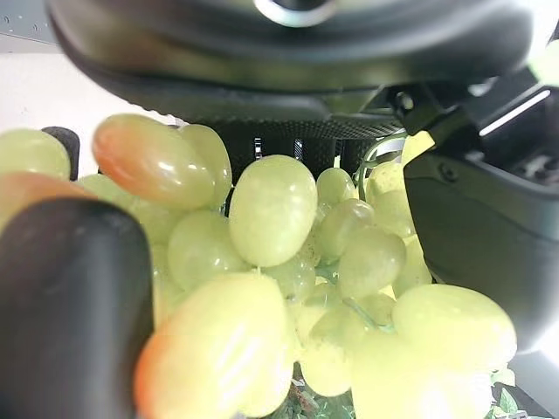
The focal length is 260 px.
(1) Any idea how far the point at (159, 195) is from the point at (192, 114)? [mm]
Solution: 21
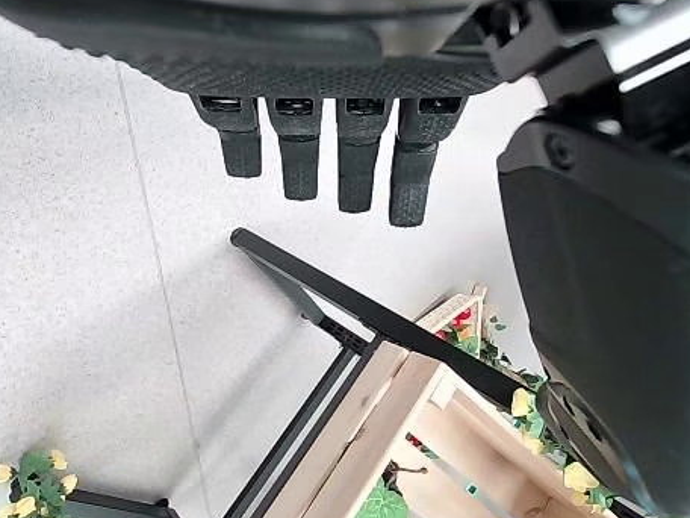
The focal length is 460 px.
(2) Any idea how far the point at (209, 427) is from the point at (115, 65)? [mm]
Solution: 615
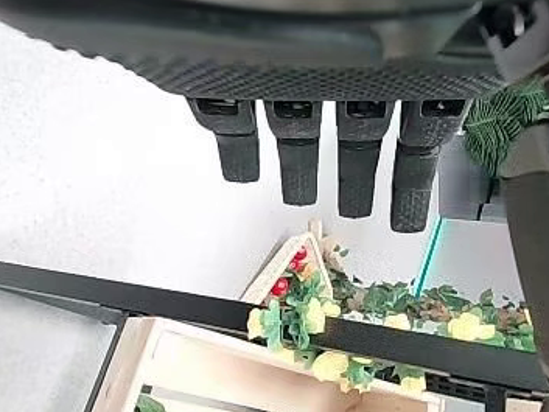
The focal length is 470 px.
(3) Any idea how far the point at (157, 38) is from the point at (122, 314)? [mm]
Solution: 480
